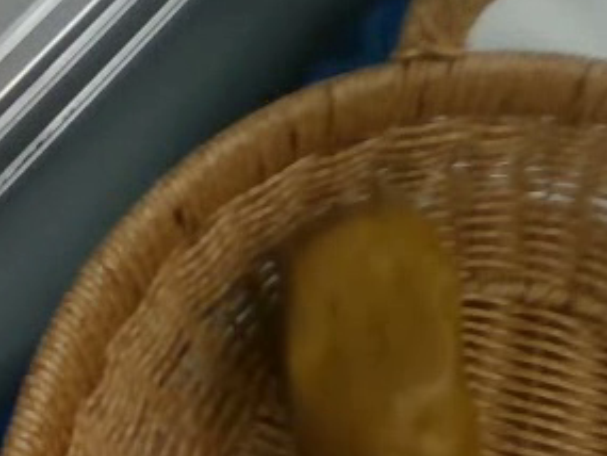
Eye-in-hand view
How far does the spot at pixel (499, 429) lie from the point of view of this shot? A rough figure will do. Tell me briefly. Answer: Roughly 388 mm from the viewpoint.
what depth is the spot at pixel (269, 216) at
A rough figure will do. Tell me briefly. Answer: That's 390 mm.
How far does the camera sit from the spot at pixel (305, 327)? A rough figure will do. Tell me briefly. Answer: Close to 357 mm.
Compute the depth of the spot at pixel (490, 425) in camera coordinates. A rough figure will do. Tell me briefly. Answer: The depth is 389 mm.
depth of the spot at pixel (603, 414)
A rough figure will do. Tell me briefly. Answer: That's 388 mm.
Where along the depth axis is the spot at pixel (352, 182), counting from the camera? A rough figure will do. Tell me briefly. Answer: I'd estimate 397 mm.
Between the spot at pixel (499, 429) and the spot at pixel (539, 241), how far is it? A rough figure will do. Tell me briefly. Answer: Roughly 62 mm.
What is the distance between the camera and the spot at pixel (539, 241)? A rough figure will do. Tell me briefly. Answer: Roughly 406 mm from the viewpoint.
